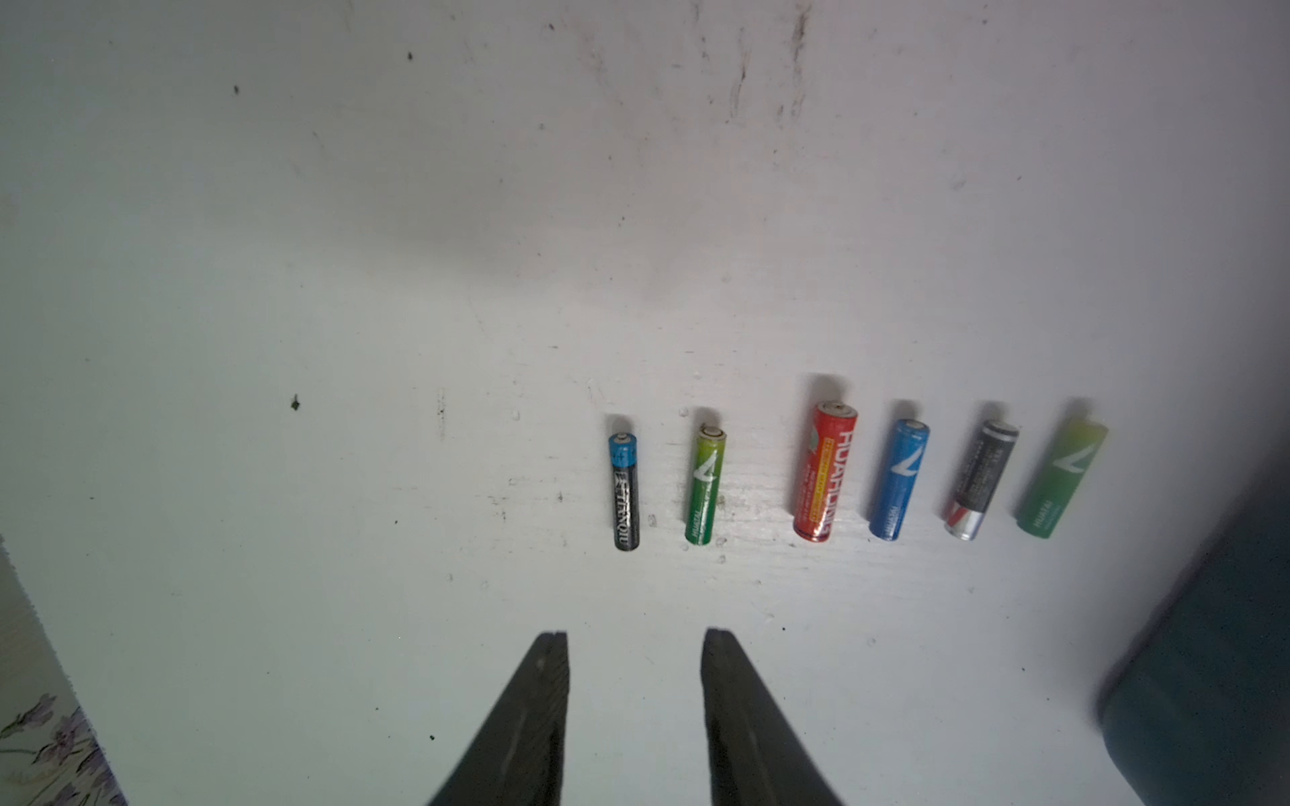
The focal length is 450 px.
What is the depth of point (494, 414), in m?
0.16
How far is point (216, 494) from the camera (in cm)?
17.7
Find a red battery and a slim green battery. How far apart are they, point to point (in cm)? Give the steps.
Red battery: pixel (835, 415), depth ≈ 15.0 cm
Slim green battery: pixel (1082, 438), depth ≈ 15.6 cm
Offset in the image plane ≈ 8.8 cm
Depth offset = 15.6 − 15.0 = 0.6 cm
Total distance = √(offset in the image plane² + depth offset²) = √(8.8² + 0.6²) = 8.8 cm
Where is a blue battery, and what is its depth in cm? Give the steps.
Pixel: (911, 432)
Edges: (880, 538), (915, 419)
Span in pixels = √((915 − 880)² + (538 − 419)²) = 124 px
Actual span ≈ 4.4 cm
Distance = focal length × actual span ÷ span in pixels = 450 × 4.4 ÷ 124 = 16.0 cm
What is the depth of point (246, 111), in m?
0.13
